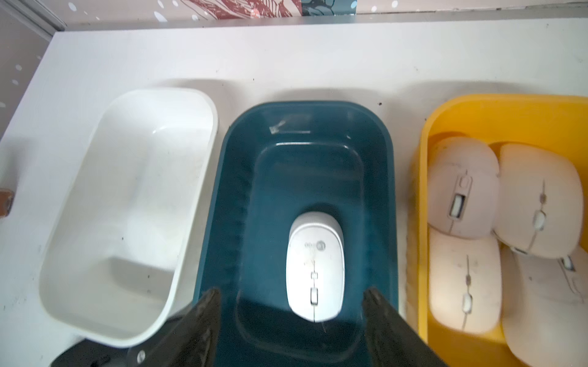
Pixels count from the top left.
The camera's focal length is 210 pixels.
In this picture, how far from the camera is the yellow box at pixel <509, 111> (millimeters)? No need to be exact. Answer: 184mm
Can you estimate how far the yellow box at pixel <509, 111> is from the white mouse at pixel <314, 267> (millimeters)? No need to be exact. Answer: 220mm
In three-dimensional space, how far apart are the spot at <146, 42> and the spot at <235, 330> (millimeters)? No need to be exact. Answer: 457mm
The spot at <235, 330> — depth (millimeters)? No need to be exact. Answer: 212mm
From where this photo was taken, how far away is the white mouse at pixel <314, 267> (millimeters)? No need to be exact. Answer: 201mm
